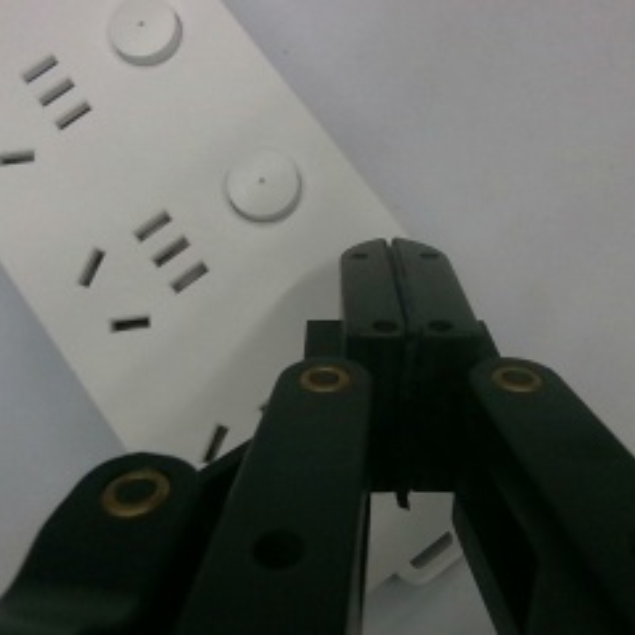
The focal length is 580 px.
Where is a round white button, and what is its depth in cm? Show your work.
Pixel: (263, 186)
Endpoints: (226, 186), (300, 186)
Size in the image = 300 − 226 = 74 px
Real size ≈ 1.5 cm
Depth = focal length × real size / size in the image = 580 × 1.5 / 74 = 11.8 cm
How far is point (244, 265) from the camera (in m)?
0.114
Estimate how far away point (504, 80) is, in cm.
14.9
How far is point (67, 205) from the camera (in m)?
0.116
